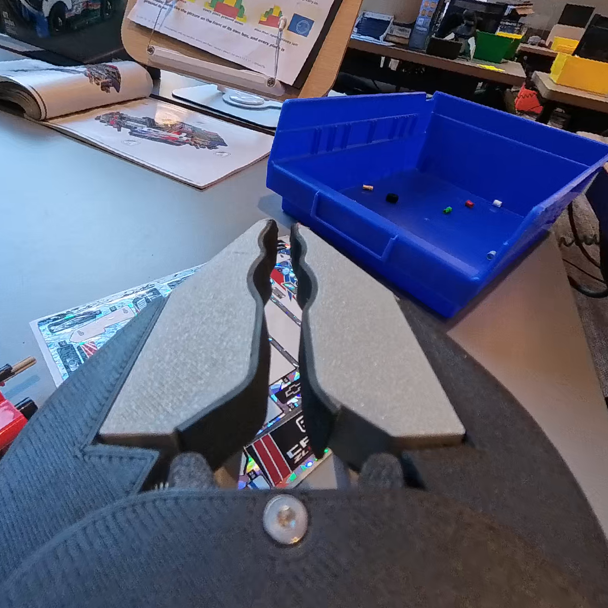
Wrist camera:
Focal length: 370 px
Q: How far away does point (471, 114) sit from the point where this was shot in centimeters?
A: 45.4
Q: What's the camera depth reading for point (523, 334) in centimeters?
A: 29.2
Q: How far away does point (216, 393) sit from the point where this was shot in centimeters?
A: 7.2
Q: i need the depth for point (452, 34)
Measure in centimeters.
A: 154.0
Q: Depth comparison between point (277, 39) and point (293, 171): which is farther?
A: point (277, 39)
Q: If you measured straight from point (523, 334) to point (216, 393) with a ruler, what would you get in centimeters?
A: 28.3
